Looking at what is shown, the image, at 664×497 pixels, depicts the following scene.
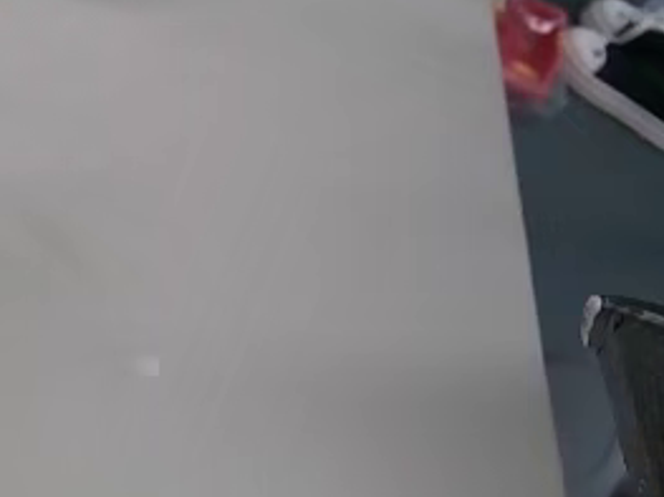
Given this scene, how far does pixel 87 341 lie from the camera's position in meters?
0.203

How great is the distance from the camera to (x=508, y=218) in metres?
0.279

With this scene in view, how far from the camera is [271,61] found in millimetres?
281

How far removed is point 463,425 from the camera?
0.228m

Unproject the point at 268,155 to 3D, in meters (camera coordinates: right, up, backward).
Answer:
(-0.017, 0.024, -0.258)

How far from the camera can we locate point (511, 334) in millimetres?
252

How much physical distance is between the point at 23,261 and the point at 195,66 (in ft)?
0.275

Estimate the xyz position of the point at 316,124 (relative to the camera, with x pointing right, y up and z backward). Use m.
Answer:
(-0.005, 0.033, -0.272)

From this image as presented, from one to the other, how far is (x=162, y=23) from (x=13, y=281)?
100 mm

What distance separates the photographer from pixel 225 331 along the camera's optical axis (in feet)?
0.714

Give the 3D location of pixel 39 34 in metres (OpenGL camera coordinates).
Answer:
(-0.076, 0.057, -0.253)

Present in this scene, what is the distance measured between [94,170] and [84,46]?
1.72 inches

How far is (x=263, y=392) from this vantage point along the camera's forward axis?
0.211 metres

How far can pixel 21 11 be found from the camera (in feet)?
0.841

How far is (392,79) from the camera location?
0.298 metres
